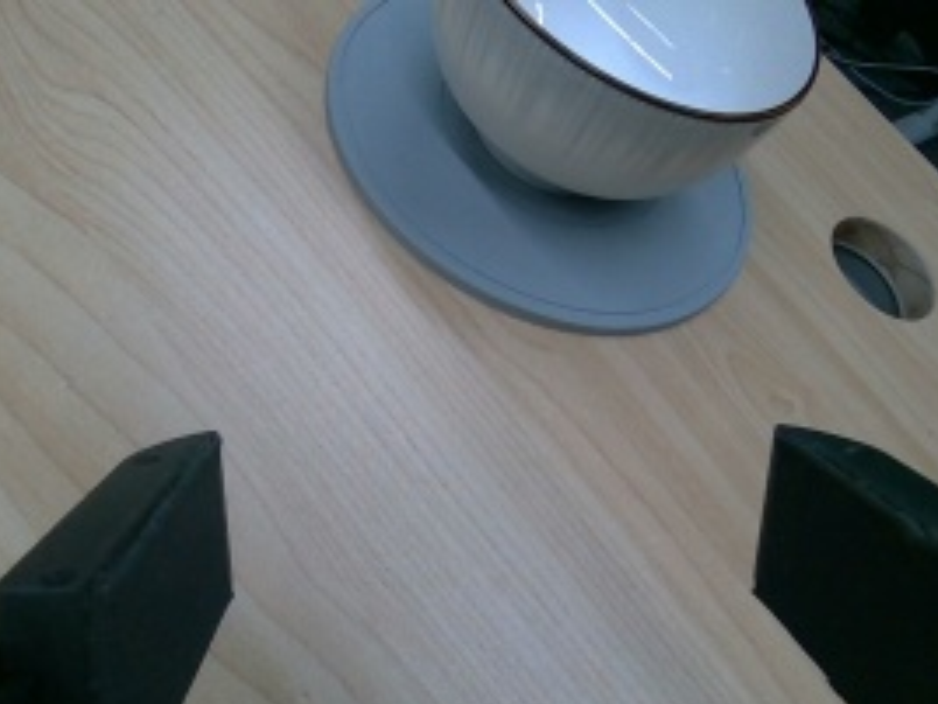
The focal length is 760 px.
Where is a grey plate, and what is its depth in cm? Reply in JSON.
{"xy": [596, 267], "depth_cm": 24.5}
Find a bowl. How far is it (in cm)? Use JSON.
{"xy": [617, 96], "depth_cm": 18.5}
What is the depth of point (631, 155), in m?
0.201
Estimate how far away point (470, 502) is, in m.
0.201
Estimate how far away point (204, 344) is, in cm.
19.6
